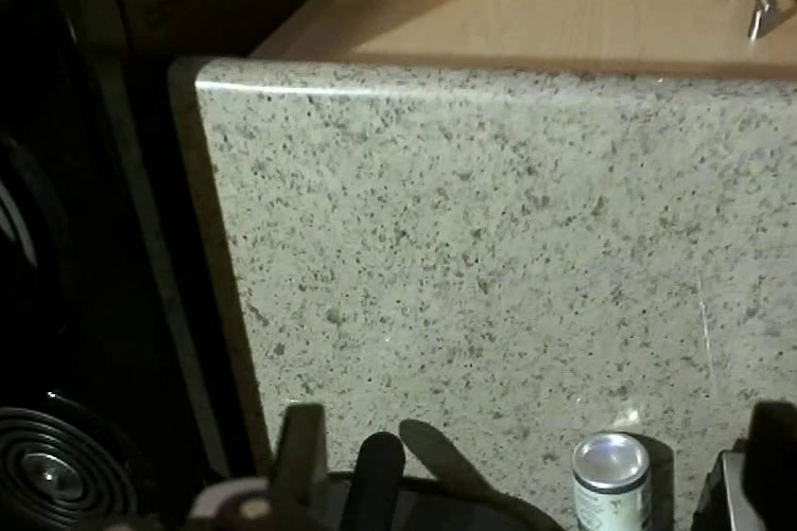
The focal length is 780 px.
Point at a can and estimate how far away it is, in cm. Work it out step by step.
Pixel: (613, 523)
Edge pixels: (577, 516), (651, 511)
Span in the image = sqrt((651 - 577)^2 + (516 - 511)^2) = 74 px
Real span ≈ 5.1 cm
Depth = focal length * real span / span in the image = 780 * 5.1 / 74 = 53.8 cm
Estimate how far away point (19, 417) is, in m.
0.600
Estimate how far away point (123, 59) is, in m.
0.419
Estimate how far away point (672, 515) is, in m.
0.590
